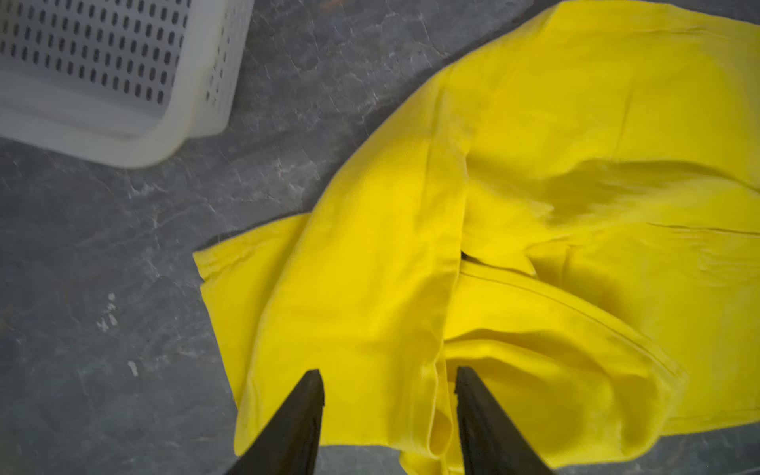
Prompt: If the image is split into two equal columns numbered 0 and 1 from the right, which holds the white perforated basket seen at (103, 82), column 1 or column 0?
A) column 1
B) column 0
Response: A)

Prompt: To move the white perforated basket seen at (103, 82) farther from the frame's centre, would a right or left pan of the camera help?
A) right
B) left
Response: A)

